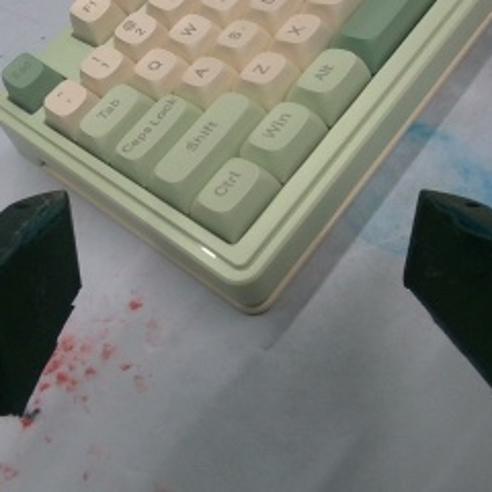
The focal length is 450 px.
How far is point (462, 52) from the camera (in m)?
0.152
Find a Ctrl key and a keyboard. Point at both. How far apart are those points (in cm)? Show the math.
Ctrl key: at (242, 189), depth ≈ 12.3 cm
Keyboard: at (214, 113), depth ≈ 13.9 cm
Offset across the image ≈ 2.7 cm
Depth offset = 13.9 - 12.3 = 1.6 cm
Total distance = sqrt(offset across the image^2 + depth offset^2) = sqrt(2.7^2 + 1.6^2) = 3.1 cm
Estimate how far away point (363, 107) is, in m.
0.133
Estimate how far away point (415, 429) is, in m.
0.110
